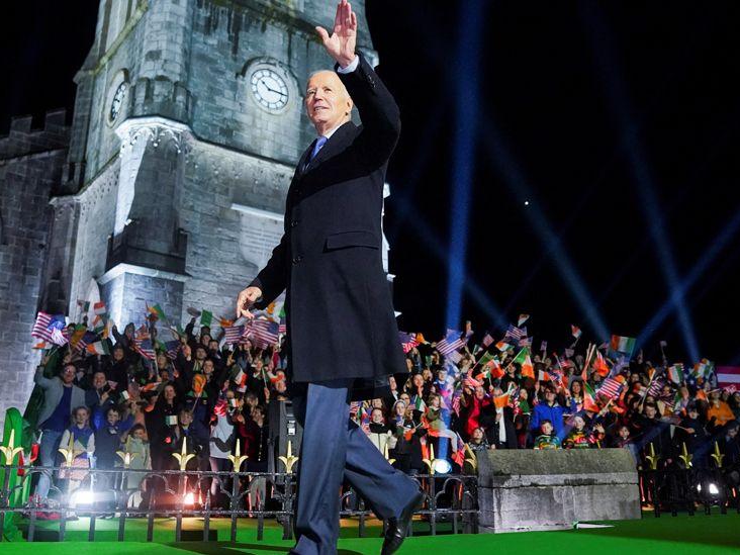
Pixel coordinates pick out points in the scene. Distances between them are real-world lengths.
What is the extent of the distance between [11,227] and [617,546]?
73.3 feet

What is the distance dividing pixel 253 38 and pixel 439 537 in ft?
67.9

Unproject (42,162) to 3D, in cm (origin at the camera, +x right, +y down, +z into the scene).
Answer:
(-1210, -427, 2208)

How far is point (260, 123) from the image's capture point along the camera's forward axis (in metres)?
20.8

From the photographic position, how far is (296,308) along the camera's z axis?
2727 millimetres

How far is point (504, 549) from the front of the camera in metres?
3.27

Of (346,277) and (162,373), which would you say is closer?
(346,277)

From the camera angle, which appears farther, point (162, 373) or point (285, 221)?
point (162, 373)

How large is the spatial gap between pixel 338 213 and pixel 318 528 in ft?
4.37

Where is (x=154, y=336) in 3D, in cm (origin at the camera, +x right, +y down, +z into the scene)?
(-478, 130, 1336)

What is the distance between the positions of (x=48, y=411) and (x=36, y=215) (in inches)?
616

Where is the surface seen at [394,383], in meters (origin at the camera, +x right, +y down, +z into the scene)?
(0.40, 1.77, 10.34)

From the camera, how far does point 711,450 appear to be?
11.8 meters

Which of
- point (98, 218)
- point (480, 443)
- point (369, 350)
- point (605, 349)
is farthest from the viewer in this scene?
point (98, 218)

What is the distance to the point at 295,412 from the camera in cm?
288

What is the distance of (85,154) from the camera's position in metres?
22.7

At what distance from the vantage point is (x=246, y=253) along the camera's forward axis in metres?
19.6

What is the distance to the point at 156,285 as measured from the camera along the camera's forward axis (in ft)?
55.7

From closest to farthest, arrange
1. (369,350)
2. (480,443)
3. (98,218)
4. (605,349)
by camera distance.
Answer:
(369,350) < (480,443) < (605,349) < (98,218)

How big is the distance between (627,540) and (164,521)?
6170mm

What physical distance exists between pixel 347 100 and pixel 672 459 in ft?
32.8

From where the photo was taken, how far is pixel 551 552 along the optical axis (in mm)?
3109
